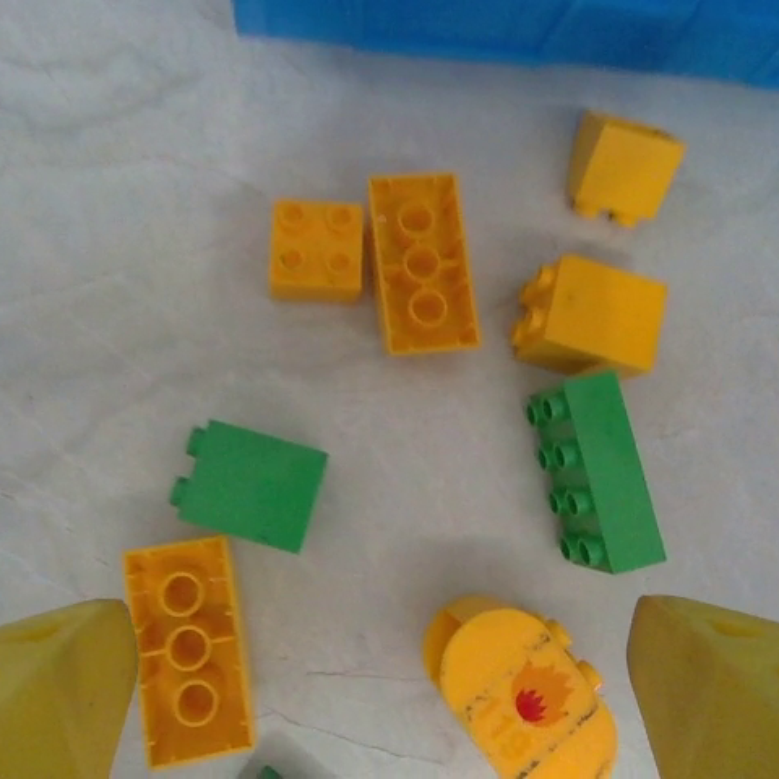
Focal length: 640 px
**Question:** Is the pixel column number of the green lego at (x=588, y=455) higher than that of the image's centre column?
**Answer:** Yes

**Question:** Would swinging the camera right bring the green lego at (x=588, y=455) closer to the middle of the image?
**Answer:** Yes

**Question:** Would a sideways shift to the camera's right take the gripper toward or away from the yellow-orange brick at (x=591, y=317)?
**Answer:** Toward

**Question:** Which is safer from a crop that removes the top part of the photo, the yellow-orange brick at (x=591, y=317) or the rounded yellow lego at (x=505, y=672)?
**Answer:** The rounded yellow lego

